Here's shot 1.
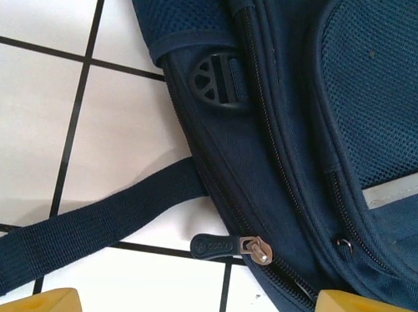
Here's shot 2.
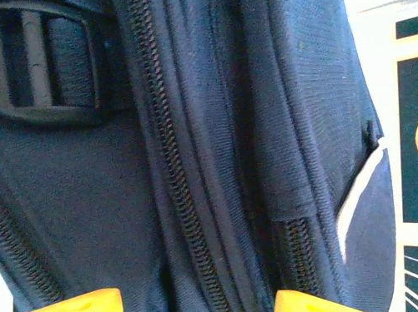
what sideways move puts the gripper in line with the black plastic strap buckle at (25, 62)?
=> It comes to 5.1 centimetres to the left.
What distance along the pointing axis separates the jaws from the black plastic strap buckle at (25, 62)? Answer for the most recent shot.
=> I'd say 3.2 centimetres.
